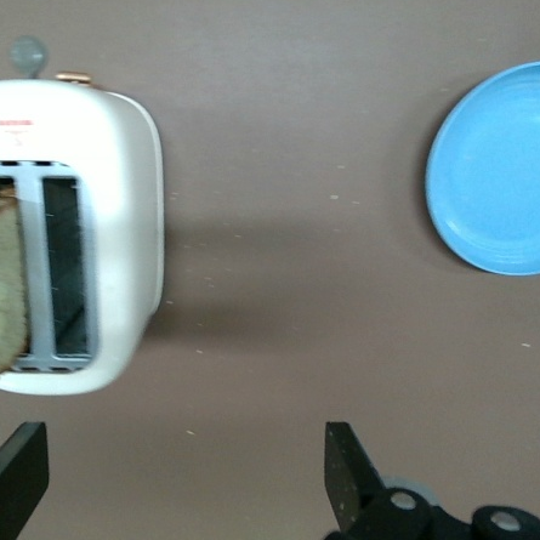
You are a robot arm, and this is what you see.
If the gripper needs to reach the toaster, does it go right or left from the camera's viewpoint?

left

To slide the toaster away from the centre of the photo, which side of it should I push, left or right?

right

